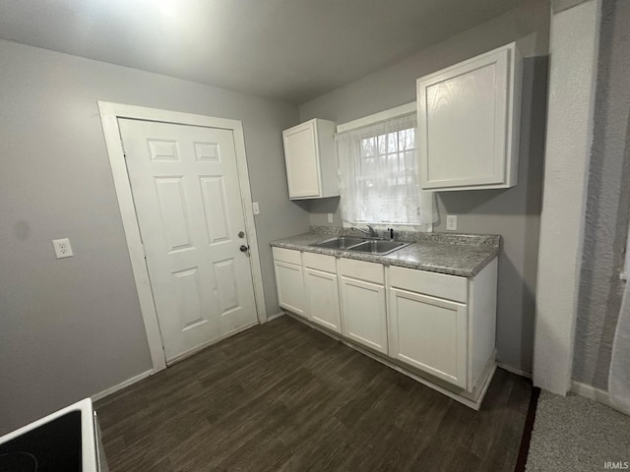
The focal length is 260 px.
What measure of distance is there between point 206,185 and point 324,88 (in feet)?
4.90

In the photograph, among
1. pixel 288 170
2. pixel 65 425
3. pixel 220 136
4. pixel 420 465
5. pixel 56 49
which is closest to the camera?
pixel 65 425

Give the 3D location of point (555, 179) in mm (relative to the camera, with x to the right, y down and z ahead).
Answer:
(1325, -312, 1420)

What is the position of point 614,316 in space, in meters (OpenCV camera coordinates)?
(1.66, 0.44, 1.42)

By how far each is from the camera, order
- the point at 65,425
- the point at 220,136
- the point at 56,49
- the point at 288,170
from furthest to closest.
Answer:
the point at 288,170 > the point at 220,136 > the point at 56,49 > the point at 65,425

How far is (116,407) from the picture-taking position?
1.81m

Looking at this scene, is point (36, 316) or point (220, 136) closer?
point (36, 316)

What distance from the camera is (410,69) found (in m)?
2.01

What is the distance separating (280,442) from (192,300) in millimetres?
1389

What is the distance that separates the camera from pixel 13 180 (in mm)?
1551

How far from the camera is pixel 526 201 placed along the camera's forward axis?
163cm

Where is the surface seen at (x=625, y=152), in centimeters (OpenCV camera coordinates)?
(157, -42, 130)

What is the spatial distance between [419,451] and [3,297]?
2.54 metres

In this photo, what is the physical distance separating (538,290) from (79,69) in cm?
327

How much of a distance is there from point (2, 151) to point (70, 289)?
0.91m

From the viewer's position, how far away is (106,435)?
160 centimetres

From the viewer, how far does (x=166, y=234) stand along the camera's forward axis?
85.0 inches

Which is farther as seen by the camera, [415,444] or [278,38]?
[278,38]

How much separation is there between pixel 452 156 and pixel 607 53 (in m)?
0.81

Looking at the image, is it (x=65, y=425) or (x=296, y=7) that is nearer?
(x=65, y=425)

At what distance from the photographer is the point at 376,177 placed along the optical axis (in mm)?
2316

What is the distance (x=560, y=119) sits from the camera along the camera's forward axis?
1.37m

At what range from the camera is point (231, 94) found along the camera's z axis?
2.45 metres
